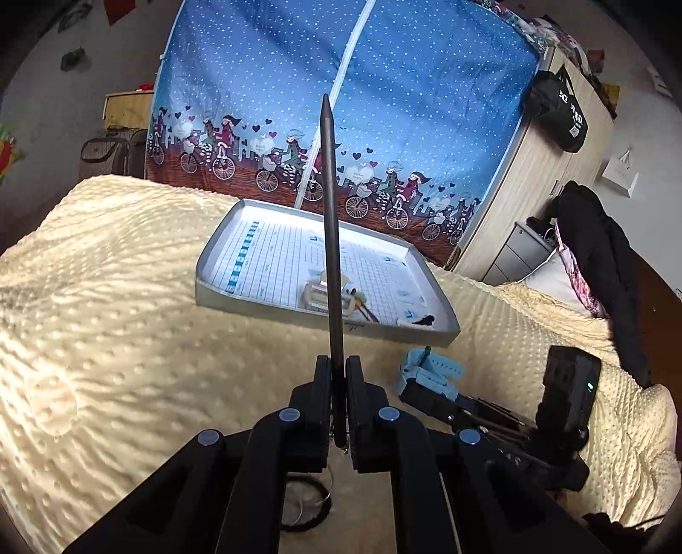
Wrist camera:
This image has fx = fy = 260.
For this image, is the camera closer to the wooden wardrobe at (533, 179) or not, when compared with the blue cyclist curtain at (341, 107)?
[A] No
[B] Yes
A
What's the distance from my viewpoint to the long dark hair stick at (330, 238)?
[A] 105 mm
[B] 50 mm
A
Camera-to-grey tray at (255, 304) range?
[A] 379 mm
[B] 266 mm
[C] 131 mm
[D] 187 mm
B
Depth of the spot at pixel (193, 106) from the viewer?
[A] 703 mm
[B] 381 mm
A
Farther one, the spot at pixel (424, 478) or the spot at pixel (372, 293)?
[A] the spot at pixel (424, 478)
[B] the spot at pixel (372, 293)
B
